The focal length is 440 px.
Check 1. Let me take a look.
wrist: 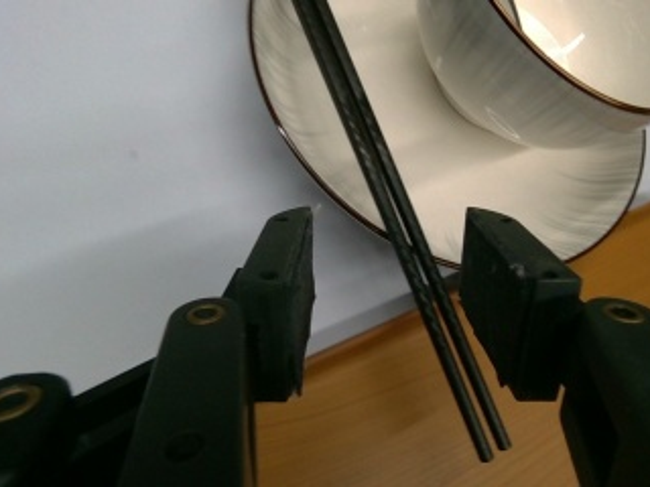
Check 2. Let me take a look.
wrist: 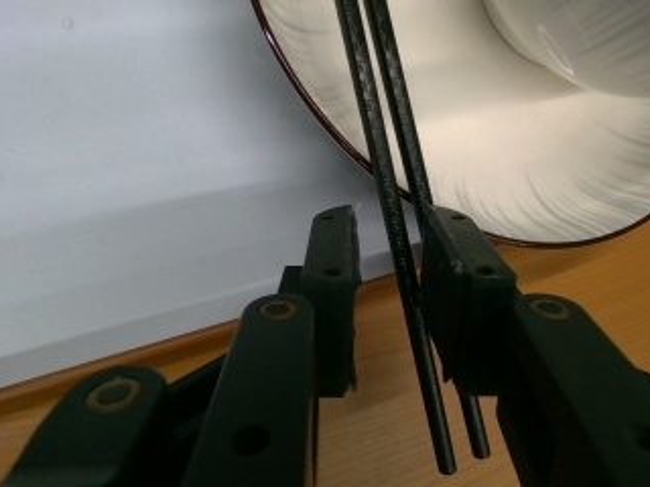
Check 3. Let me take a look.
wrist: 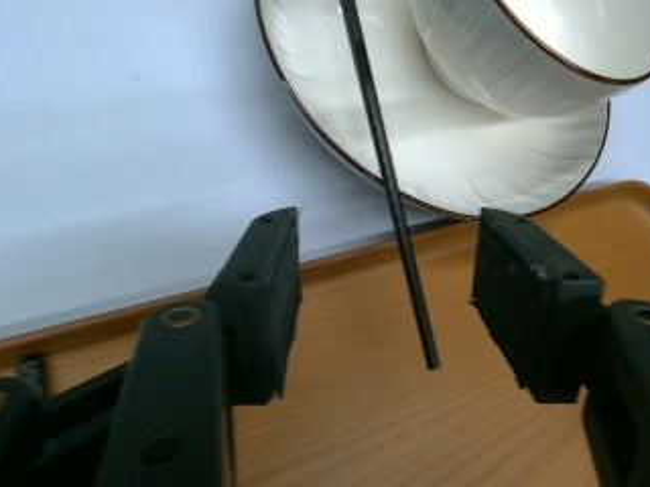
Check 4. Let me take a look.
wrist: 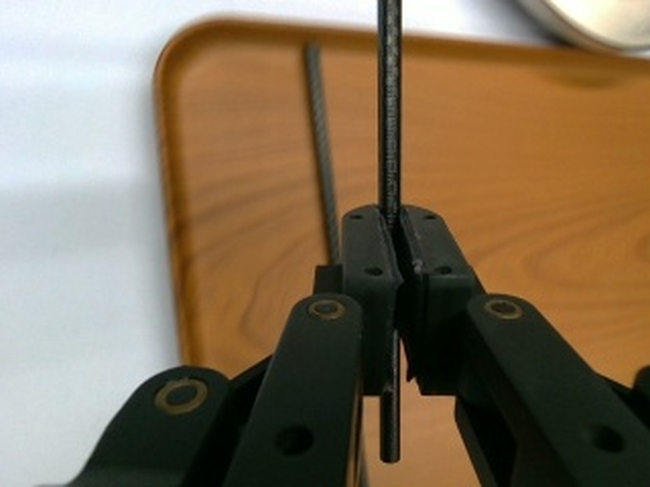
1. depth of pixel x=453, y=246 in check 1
Roughly 17.4 cm.
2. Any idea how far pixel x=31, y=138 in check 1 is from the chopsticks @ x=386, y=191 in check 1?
Looks like 12.1 cm.
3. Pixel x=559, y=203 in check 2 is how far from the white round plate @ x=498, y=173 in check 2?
Roughly 2.3 cm.
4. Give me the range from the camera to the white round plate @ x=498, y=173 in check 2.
Roughly 14.7 cm from the viewpoint.
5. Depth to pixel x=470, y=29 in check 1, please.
Maybe 13.8 cm.
